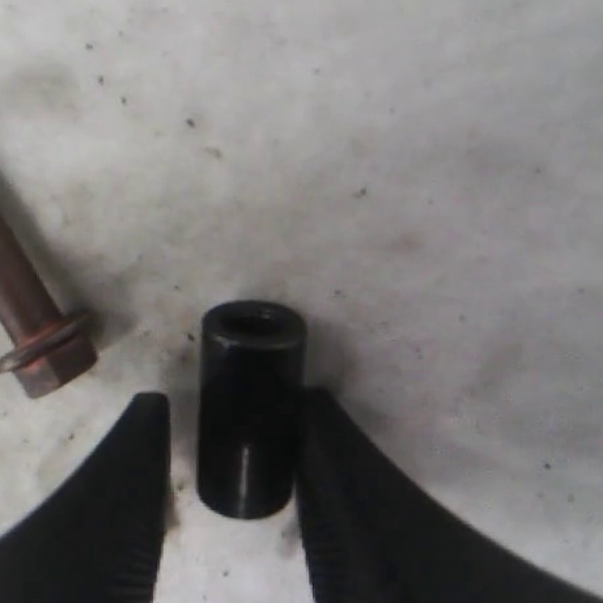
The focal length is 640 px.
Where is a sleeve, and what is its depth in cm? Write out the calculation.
Pixel: (251, 427)
Edge pixels: (240, 518), (256, 301)
Span in the image = √((256 - 240)² + (518 - 301)²) = 218 px
Physical span ≈ 3.6 cm
Distance = focal length · physical span / span in the image = 640 · 3.6 / 218 = 10.6 cm
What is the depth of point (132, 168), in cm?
10.9
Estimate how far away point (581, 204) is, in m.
0.096
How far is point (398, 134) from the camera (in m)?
0.098
